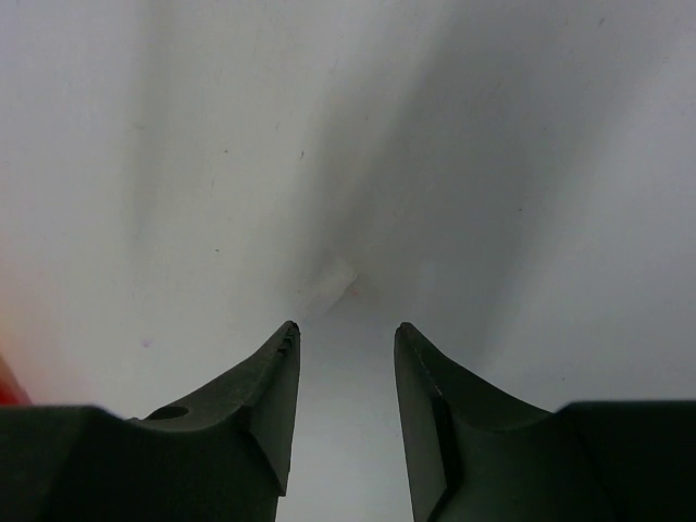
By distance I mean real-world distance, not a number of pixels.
[INFO] d(the point at [639, 315], the point at [495, 248]): 5.8 cm
[INFO] the point at [639, 315] depth estimate: 15.0 cm
[INFO] nearest pick (the point at [15, 152], the point at [495, 248]): The point at [495, 248]
